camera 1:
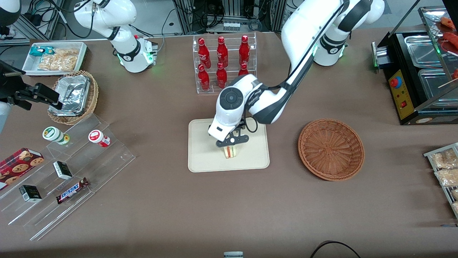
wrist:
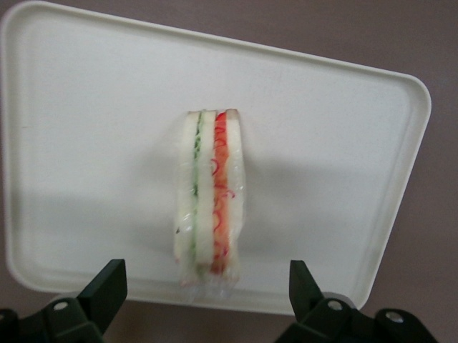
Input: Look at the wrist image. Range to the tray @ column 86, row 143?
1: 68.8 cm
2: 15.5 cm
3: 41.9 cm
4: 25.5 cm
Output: 4
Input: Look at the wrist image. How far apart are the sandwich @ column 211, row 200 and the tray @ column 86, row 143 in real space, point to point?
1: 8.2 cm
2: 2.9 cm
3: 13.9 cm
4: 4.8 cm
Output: 3
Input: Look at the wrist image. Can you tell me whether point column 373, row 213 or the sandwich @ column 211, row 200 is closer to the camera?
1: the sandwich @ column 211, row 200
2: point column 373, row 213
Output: 1
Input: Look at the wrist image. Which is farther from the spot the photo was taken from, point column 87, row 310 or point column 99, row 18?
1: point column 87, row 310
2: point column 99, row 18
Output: 2
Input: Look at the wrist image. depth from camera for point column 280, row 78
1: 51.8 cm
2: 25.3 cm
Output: 2
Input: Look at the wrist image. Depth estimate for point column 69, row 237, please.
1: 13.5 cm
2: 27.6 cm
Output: 2
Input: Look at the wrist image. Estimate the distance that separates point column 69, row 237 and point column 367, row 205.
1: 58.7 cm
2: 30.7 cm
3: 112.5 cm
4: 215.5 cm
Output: 2
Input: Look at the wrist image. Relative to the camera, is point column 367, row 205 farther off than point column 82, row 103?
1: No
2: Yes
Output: 2
